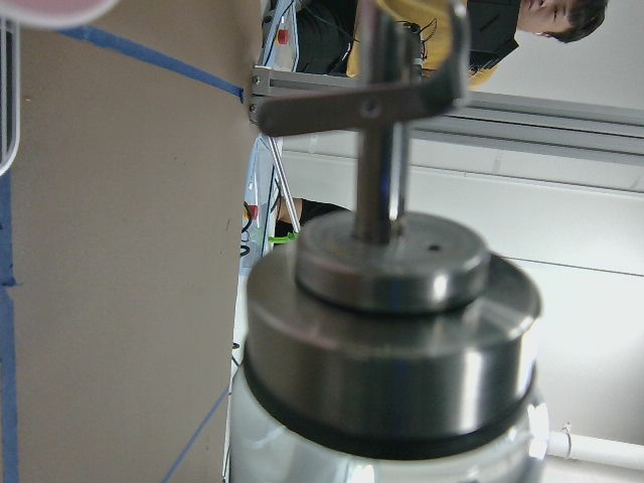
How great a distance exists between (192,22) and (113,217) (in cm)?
19.0

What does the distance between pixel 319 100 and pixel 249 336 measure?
0.099 meters

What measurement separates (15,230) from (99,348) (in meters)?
0.120

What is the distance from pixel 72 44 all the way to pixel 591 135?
19.97 inches

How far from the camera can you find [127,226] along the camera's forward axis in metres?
0.332

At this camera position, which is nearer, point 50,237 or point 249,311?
point 249,311

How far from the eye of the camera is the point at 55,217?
0.839 feet

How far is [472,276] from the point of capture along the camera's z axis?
0.172 metres

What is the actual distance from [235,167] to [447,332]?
446 millimetres

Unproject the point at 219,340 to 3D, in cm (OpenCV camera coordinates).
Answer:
(-13.3, 13.0, 59.9)

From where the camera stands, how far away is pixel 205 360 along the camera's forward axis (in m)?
0.553

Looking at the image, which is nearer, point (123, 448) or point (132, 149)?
point (132, 149)

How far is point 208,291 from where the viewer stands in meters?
0.531

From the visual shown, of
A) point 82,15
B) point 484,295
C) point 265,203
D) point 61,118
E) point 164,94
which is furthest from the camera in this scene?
point 265,203

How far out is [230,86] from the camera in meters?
0.504

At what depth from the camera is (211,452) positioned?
0.634 meters

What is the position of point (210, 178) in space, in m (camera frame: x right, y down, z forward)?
(-0.117, -0.064, 0.484)

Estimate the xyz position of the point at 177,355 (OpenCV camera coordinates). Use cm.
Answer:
(-14.5, 11.5, 46.3)

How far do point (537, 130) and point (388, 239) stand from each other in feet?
1.394

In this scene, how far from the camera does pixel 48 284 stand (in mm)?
257

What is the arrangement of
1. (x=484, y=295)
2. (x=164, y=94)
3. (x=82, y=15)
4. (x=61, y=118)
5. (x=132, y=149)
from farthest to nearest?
(x=164, y=94) → (x=132, y=149) → (x=61, y=118) → (x=484, y=295) → (x=82, y=15)

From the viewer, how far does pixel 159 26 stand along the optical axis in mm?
339

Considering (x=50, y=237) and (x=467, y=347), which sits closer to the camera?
(x=467, y=347)
